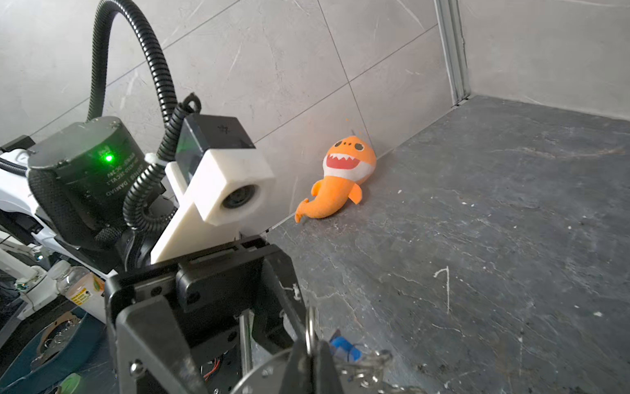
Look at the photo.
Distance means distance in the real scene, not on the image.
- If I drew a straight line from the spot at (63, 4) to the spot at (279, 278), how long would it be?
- The distance is about 65.8 cm.
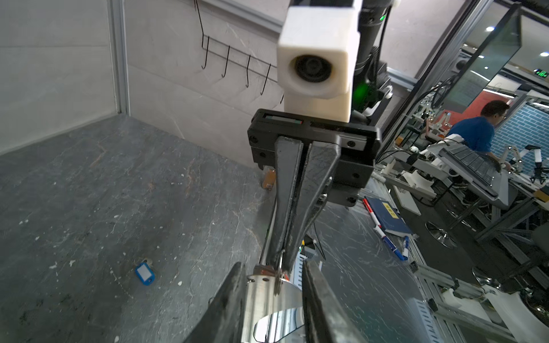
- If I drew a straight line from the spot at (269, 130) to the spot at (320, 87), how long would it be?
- The distance is about 5.6 cm.
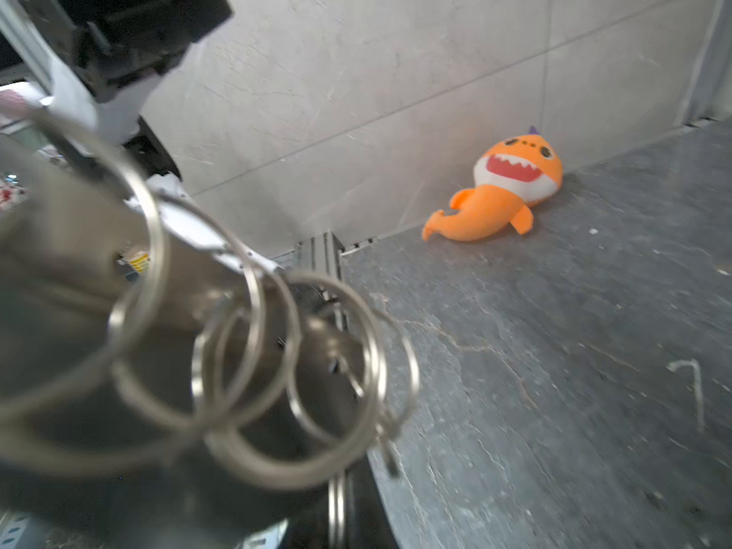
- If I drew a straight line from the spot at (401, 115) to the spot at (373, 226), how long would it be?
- The distance is about 21.5 cm.
